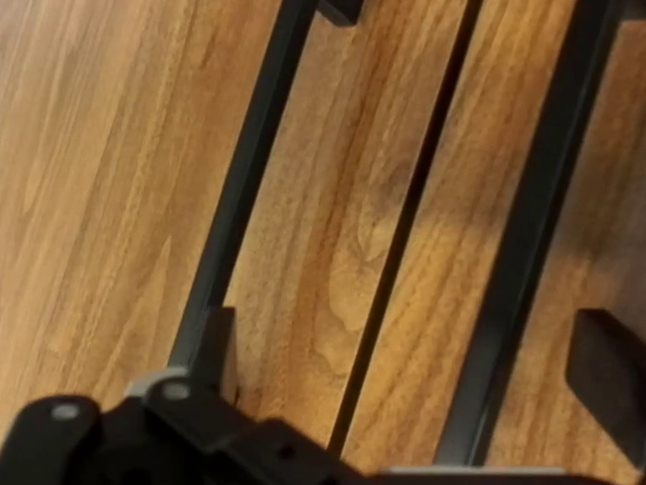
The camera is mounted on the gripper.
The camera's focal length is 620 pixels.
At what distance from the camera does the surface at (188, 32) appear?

About 12.1 in.

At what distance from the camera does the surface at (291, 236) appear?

About 9.5 in.

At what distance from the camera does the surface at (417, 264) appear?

About 8.1 in.

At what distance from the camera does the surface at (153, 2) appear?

About 13.1 in.

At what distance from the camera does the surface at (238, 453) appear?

About 3.5 in.

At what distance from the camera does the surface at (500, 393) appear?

About 6.1 in.

